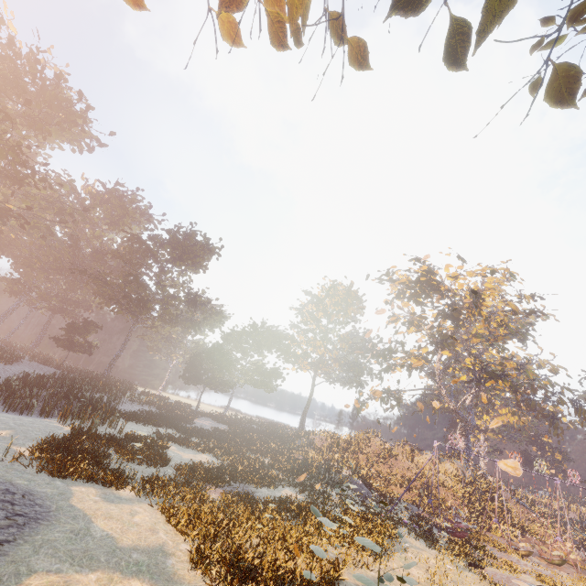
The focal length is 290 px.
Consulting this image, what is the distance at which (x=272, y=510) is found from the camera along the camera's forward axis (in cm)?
1286

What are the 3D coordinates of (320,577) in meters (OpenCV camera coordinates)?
(0.78, 8.26, 8.51)

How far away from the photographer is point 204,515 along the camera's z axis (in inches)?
410

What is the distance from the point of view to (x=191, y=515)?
1005 cm

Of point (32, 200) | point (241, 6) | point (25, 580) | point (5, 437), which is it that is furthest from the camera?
point (32, 200)

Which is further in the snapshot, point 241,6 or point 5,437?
point 5,437

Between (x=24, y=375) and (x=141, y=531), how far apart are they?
2643cm

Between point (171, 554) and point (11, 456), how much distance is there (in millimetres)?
7703

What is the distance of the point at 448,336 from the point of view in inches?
1350

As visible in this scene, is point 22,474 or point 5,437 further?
point 5,437

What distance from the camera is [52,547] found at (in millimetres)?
6898

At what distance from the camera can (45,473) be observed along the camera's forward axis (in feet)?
33.8

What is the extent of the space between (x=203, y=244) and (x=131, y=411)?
1165 inches

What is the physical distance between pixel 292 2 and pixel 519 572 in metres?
29.7

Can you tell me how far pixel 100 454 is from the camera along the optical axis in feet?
42.0

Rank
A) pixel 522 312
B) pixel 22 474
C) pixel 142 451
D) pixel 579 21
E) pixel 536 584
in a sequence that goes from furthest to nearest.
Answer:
pixel 522 312
pixel 536 584
pixel 142 451
pixel 22 474
pixel 579 21

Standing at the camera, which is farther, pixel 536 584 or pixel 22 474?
pixel 536 584

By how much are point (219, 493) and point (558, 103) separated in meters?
17.1

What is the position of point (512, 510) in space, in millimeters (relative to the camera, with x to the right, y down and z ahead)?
(23248, 23054, 31062)

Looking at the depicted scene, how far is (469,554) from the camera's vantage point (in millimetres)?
18609

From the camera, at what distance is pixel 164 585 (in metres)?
6.77

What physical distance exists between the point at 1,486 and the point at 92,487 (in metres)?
2.58

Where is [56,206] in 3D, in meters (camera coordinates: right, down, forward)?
(-33.07, -12.09, 40.94)
